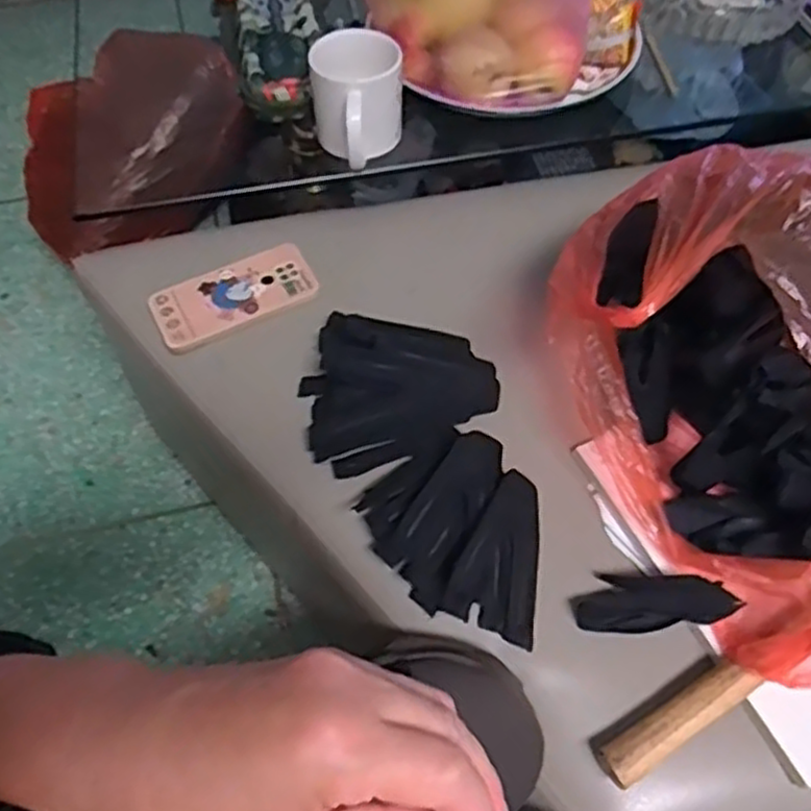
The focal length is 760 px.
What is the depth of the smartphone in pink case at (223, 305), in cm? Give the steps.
Edges: (158, 328), (309, 266)
Actual span ≈ 15.4 cm
Apparent span = √((309 − 158)² + (328 − 266)²) = 163 px
Distance from the camera = focal length × actual span ÷ apparent span = 760 × 15.4 ÷ 163 = 71.8 cm
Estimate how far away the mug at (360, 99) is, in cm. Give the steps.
Edges: (355, 28), (355, 169)
Actual span ≈ 13.8 cm
Apparent span = 169 − 28 = 141 px
Distance from the camera = focal length × actual span ÷ apparent span = 760 × 13.8 ÷ 141 = 74.4 cm
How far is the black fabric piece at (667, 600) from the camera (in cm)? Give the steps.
Edges: (570, 603), (742, 603)
Actual span ≈ 12.4 cm
Apparent span = 742 − 570 = 172 px
Distance from the camera = focal length × actual span ÷ apparent span = 760 × 12.4 ÷ 172 = 54.8 cm
